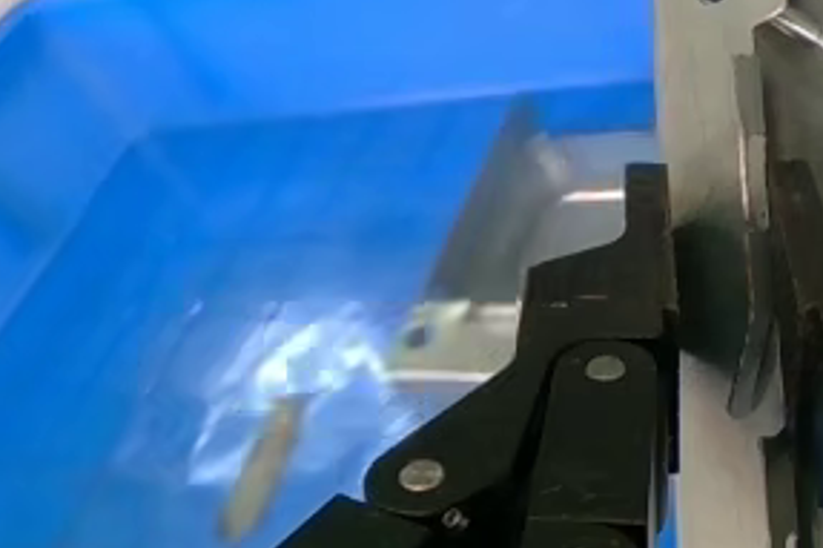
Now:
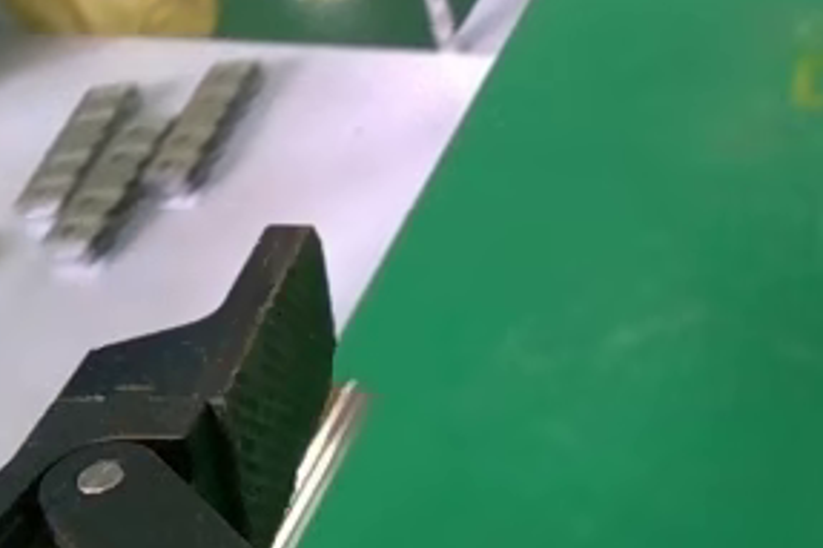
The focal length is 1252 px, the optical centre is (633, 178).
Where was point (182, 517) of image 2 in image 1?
on the gripper
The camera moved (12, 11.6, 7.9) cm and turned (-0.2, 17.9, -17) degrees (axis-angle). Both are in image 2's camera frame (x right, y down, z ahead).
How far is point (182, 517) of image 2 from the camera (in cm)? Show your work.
Match in image 1: it moves with the camera, so can't triangulate
Depth by eye ≈ 10.1 cm
